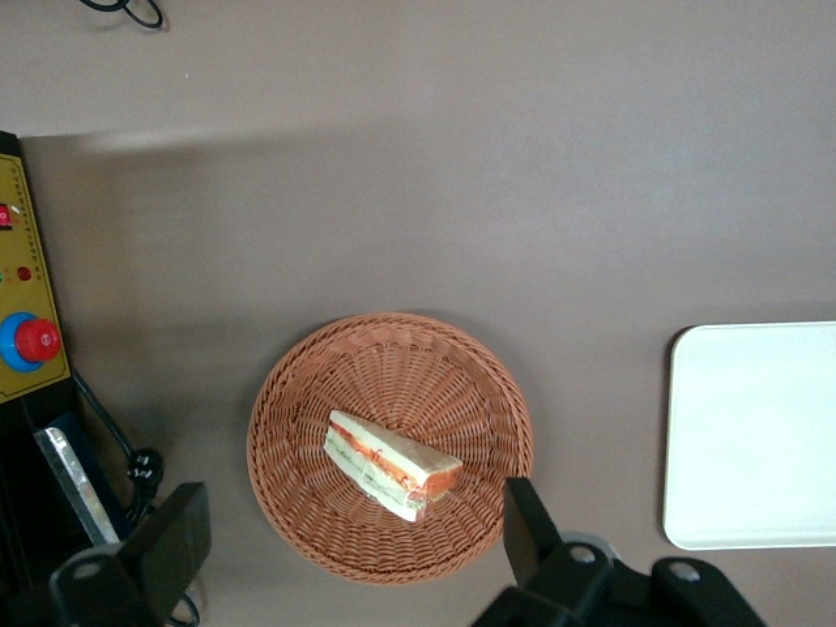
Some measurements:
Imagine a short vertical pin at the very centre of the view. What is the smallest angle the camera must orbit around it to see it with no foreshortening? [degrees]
~83 deg

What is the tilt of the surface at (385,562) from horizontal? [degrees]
~62 deg

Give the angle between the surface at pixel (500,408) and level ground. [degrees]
~59 deg

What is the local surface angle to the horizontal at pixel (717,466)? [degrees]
~0 deg

